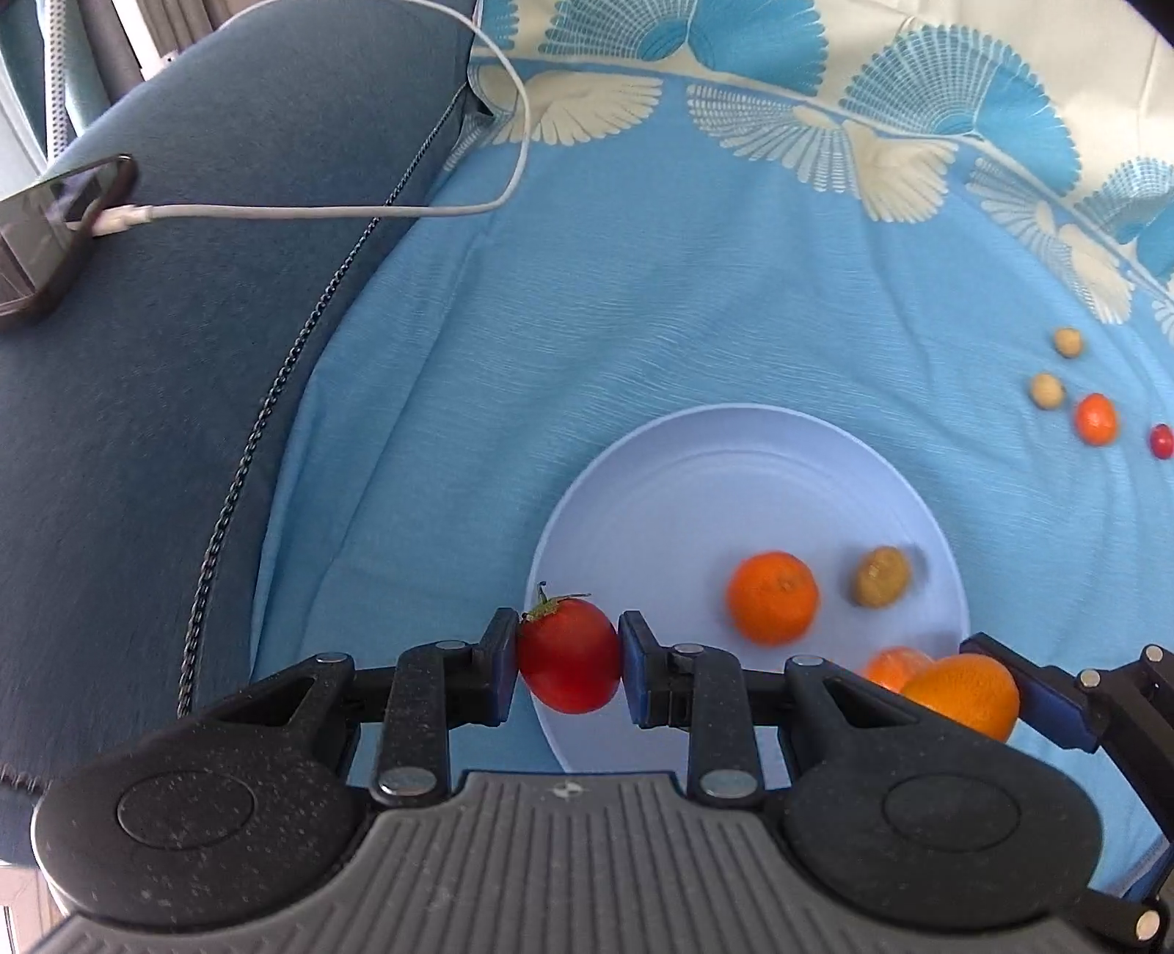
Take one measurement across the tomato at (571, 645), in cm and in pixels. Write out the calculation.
Real size ≈ 3.2 cm
Edges: (555, 709), (585, 594)
Apparent size = sqrt((585 - 555)^2 + (709 - 594)^2) = 119 px
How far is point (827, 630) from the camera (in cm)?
21.2
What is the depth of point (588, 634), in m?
0.135
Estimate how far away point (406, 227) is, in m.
0.303
